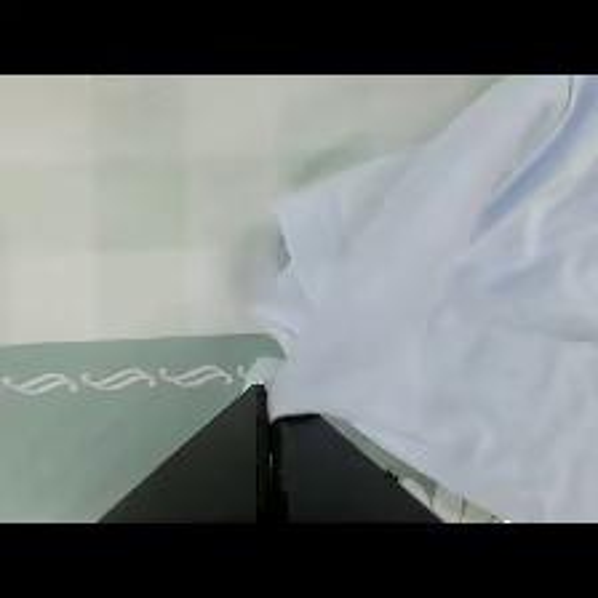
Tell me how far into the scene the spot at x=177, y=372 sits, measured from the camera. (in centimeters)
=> Roughly 29.2 cm from the viewpoint.
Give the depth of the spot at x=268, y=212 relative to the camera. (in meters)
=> The spot at x=268, y=212 sits about 0.282 m away.
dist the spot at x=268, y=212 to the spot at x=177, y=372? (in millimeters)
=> Best guess: 83 mm.
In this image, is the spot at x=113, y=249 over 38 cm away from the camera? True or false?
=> false
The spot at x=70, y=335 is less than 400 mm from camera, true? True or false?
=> true
